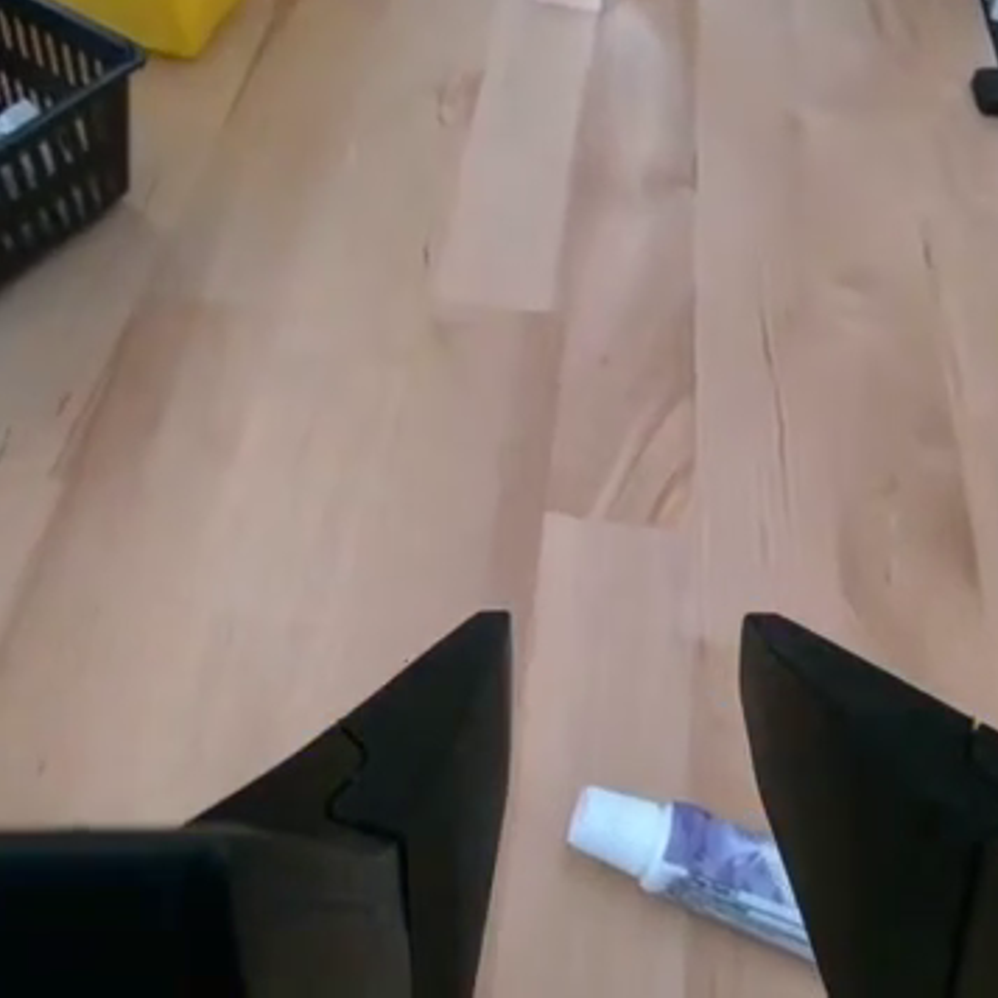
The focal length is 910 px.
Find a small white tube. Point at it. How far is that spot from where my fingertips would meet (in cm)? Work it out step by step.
Where the fingertips would meet: at (633, 661), depth ≈ 11.0 cm
Small white tube: at (705, 862), depth ≈ 20.6 cm
Forward = object depth - fingertip depth = 20.6 - 11.0 = 9.6 cm
Right of the fingertips ≈ 2.6 cm
Down from the fingertips ≈ 6.3 cm
Straight-line distance = √(forward² + right² + down²) = √(9.6² + 2.6² + 6.3²) = 11.8 cm
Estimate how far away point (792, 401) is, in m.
0.308
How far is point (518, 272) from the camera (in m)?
0.322
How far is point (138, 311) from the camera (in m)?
0.292
